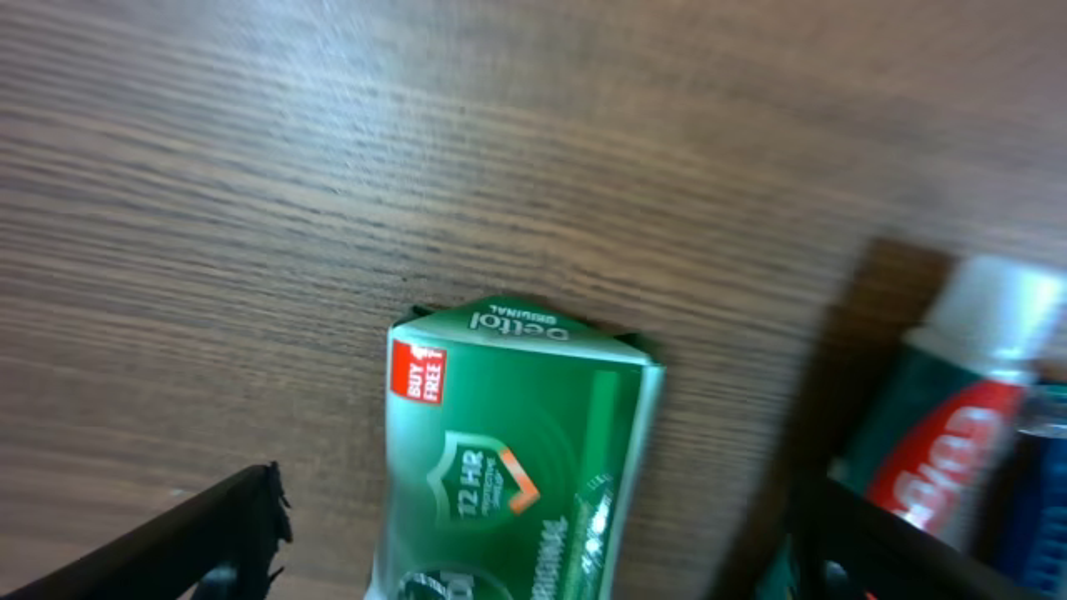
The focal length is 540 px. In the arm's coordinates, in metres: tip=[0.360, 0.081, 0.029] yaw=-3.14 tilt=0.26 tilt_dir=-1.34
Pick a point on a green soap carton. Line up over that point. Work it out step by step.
Green soap carton: pixel (507, 467)
Going straight down, the gripper lands at: (534, 455)
Offset right in the picture: about -0.005 m
Offset up in the picture: about -0.003 m
Picture right, in the arm's axes = (cos(yaw), sin(yaw)) = (cos(-3.14), sin(-3.14)) = (-1.000, -0.002)
Picture up, in the arm's axes = (-sin(yaw), cos(yaw)) = (0.002, -1.000)
Move = offset right * picture right + offset up * picture up = -0.005 * (-1.000, -0.002) + (-0.003) * (0.002, -1.000) = (0.005, 0.003) m
Goal = tip + move = (0.360, 0.081) + (0.005, 0.003) = (0.365, 0.084) m
Distance to move = sqrt(0.005^2 + 0.003^2) = 0.006 m
Lined up before moving (within 0.02 m)? 0.006 < 0.02, so yes
